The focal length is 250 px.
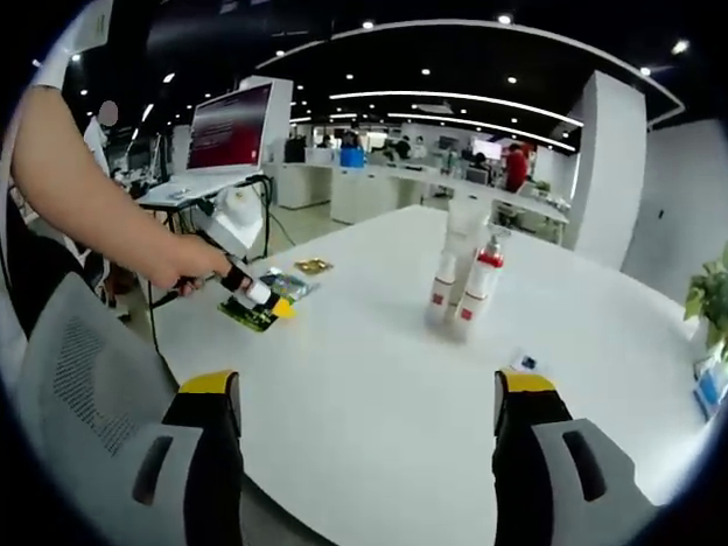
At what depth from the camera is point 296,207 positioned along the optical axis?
3748mm

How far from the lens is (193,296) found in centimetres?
37.2

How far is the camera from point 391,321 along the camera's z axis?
14.64 inches

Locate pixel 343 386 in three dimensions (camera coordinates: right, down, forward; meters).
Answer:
(-0.023, 0.129, 0.258)

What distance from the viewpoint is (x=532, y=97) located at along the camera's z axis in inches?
111.19

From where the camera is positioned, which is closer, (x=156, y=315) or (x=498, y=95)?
(x=156, y=315)

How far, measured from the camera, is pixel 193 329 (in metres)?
0.30

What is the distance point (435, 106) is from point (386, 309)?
18.989ft

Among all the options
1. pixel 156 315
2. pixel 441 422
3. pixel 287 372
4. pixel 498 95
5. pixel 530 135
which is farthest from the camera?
pixel 530 135

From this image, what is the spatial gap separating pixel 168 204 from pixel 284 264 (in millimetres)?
278

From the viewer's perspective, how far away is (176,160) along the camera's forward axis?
378.7 cm

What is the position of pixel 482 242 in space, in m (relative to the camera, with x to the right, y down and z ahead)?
(0.162, -0.042, 0.309)

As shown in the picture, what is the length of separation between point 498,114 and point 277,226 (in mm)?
5382

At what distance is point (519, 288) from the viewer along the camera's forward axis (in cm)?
48.4

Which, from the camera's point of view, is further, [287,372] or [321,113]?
[321,113]

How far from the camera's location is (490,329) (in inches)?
14.10

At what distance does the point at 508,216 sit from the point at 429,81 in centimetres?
292.7

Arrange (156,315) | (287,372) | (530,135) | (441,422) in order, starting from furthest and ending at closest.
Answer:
1. (530,135)
2. (156,315)
3. (287,372)
4. (441,422)

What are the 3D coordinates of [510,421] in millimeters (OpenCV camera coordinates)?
(51, 53, 64)

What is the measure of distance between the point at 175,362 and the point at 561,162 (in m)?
6.59

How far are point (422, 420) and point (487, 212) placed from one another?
10.66 inches

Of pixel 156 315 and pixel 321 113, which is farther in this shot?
pixel 321 113

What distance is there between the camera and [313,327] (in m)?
0.34
